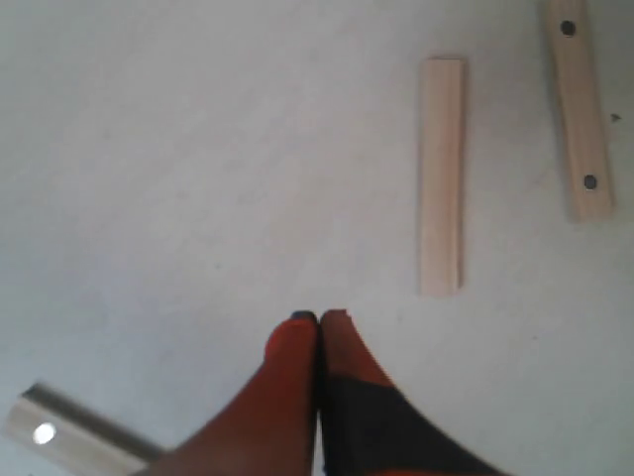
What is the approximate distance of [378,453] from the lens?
0.063 m

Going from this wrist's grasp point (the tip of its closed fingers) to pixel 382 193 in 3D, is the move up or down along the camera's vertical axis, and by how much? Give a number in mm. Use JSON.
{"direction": "up", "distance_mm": 42}

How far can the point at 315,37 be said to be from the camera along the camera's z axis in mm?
233

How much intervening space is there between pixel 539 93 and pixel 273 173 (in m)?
0.134

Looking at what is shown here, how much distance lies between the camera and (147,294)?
0.221m

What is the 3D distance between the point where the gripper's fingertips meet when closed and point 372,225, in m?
0.116

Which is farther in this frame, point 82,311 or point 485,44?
point 485,44

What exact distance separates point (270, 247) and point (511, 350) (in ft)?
0.403

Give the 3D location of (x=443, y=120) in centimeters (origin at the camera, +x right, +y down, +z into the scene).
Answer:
(6.1, -4.6, 23.4)

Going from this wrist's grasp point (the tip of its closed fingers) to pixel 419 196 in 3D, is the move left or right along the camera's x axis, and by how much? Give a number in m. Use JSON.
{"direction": "right", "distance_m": 0.048}

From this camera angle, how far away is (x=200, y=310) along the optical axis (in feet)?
0.728

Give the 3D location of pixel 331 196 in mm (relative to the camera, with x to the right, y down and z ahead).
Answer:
(8, -9, 229)

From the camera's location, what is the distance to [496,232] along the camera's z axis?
9.17 inches

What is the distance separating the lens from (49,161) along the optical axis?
221mm

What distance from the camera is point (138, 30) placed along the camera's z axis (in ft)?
0.745

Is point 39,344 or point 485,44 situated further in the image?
point 485,44

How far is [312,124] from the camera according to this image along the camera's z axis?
0.230 metres

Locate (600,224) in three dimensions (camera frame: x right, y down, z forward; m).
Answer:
(0.137, 0.004, 0.236)

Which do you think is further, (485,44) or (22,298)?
(485,44)

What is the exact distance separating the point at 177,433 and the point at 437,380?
0.393ft

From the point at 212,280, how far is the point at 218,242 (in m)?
0.017

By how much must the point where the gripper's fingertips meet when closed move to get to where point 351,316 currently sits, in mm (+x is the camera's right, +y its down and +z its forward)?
(15, 15, 107)

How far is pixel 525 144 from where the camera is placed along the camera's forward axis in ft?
0.776

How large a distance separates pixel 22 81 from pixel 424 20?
7.41 inches

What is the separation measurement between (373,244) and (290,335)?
0.436 feet
